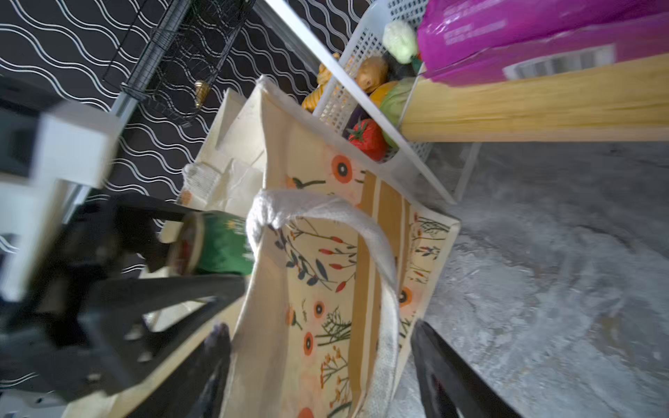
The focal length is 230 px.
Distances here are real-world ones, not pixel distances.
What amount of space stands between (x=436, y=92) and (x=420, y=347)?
207 mm

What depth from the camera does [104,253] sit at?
0.139m

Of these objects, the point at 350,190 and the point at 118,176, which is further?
the point at 118,176

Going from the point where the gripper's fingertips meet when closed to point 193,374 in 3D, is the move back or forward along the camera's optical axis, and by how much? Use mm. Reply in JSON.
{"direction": "back", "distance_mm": 27}

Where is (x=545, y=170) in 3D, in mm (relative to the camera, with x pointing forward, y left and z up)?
(271, -260, 35)

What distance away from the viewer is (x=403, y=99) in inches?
13.07

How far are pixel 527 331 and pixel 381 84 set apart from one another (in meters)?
0.413

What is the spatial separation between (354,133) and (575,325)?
1.184 ft

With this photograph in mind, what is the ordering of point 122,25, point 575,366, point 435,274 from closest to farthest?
point 575,366 → point 435,274 → point 122,25

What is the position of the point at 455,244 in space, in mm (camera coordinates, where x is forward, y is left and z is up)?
(310, -177, -51)

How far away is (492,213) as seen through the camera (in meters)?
0.291

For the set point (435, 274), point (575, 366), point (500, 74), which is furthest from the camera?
point (435, 274)

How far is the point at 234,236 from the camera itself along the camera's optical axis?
172 millimetres

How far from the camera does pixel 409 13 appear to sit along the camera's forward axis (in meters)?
0.460

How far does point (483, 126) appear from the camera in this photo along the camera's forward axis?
17.4 cm

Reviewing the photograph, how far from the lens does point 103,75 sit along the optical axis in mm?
466

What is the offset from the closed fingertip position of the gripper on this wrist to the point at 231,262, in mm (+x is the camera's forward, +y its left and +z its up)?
(71, 63, 11)

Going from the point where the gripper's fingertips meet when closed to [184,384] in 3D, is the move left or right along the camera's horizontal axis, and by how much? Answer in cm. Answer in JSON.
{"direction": "left", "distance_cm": 3.7}

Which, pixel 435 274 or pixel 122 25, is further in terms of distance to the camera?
pixel 122 25

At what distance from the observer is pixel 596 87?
135 millimetres

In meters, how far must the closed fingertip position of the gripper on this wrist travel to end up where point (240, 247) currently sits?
0.099

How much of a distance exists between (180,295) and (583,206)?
368mm

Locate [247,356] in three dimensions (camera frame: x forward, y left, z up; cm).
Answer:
(9.2, 2.9, -5.7)

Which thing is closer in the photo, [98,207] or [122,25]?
[98,207]

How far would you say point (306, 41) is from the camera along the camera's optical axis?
160 mm

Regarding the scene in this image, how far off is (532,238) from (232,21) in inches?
27.10
